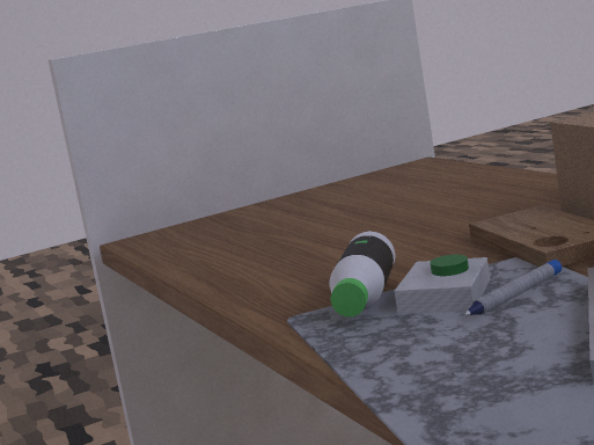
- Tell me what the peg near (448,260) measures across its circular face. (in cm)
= 3.3
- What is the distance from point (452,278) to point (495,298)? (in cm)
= 4.6
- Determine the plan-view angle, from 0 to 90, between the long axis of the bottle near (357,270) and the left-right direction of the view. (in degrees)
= 77
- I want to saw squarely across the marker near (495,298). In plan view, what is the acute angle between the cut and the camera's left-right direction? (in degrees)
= 51
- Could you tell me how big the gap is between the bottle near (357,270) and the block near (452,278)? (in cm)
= 1.5
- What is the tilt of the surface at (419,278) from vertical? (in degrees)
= 90
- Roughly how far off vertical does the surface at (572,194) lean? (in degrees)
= 0
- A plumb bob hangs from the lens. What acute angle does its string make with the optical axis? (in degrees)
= 77
